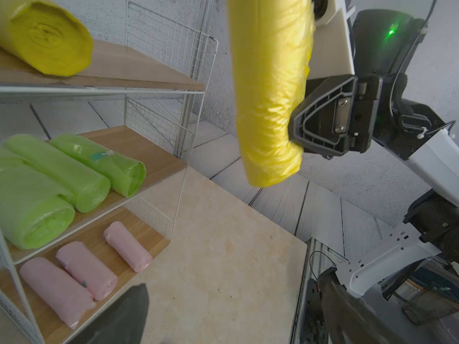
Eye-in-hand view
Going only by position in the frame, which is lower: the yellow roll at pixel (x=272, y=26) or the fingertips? The fingertips are lower in the frame.
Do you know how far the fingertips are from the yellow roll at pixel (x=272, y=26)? It measures 13.6 centimetres.
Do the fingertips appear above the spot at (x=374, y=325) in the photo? Yes.
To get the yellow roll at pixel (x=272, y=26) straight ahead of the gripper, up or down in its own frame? You'd move up.
